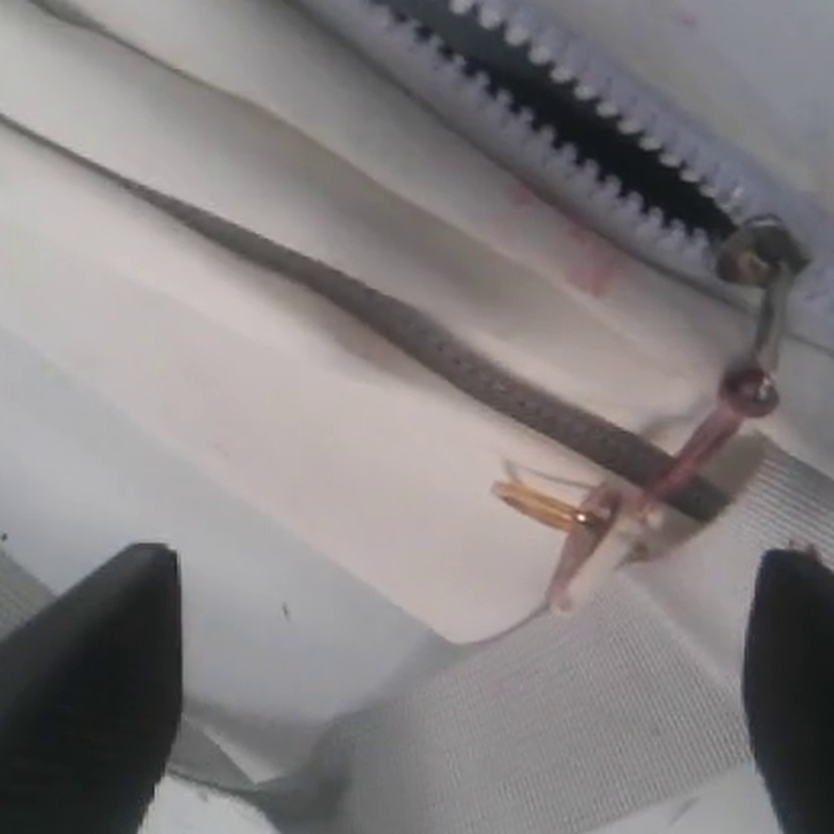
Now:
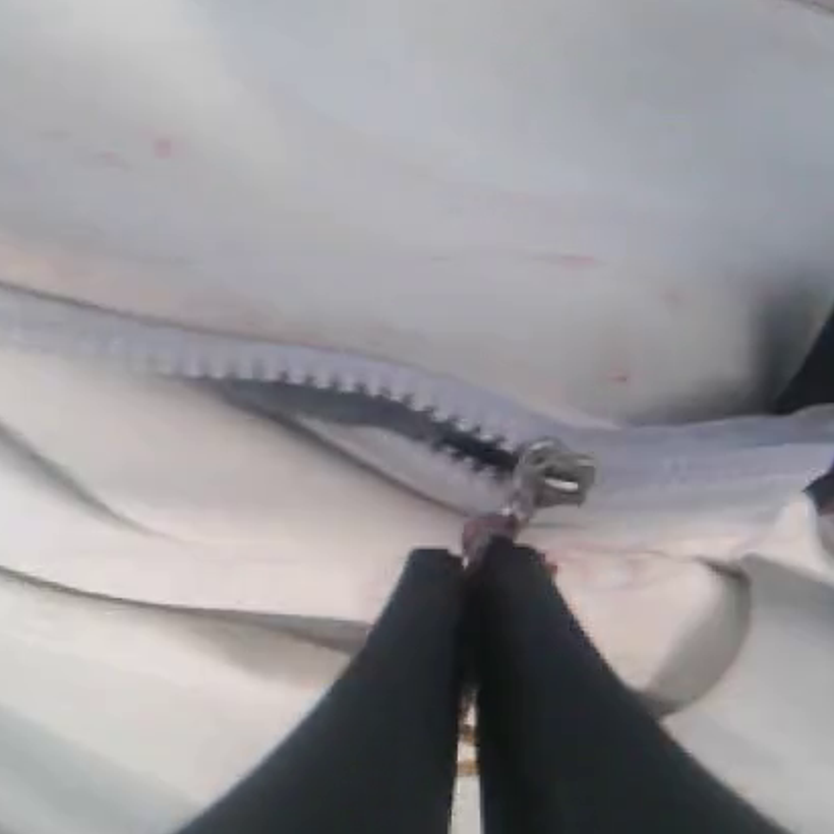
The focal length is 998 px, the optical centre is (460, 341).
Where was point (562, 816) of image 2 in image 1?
on the gripper
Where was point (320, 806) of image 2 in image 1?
on the gripper
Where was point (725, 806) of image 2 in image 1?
on the gripper
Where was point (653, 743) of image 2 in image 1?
on the gripper
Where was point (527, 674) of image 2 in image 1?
on the gripper
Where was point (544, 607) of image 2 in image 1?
on the gripper
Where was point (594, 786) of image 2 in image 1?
on the gripper
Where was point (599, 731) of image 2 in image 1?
on the gripper
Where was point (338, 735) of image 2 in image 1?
on the gripper
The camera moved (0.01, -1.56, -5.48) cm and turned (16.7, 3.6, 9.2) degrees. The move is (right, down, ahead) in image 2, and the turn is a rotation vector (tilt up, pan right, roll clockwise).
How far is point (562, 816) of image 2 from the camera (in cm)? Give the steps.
Same point in image 1: it moves with the camera, so can't triangulate
Depth ≈ 6.7 cm
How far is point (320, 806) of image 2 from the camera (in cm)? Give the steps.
Same point in image 1: it moves with the camera, so can't triangulate
Depth ≈ 6.7 cm
